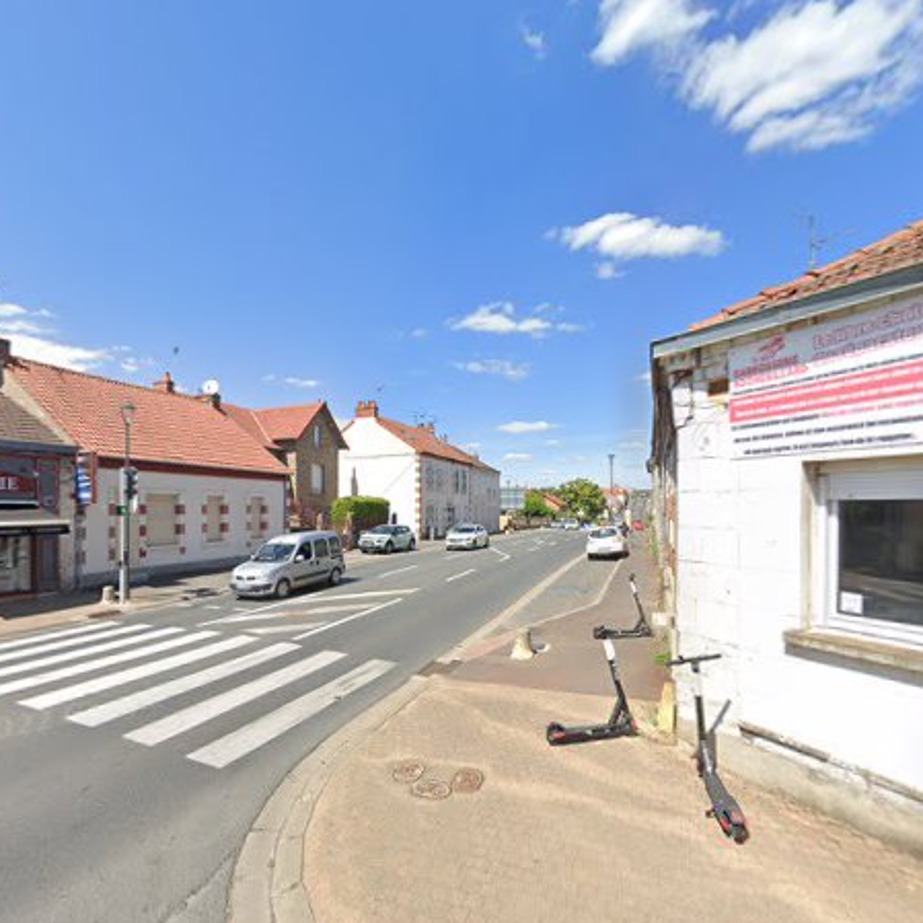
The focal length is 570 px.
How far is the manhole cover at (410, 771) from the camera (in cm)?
529.1
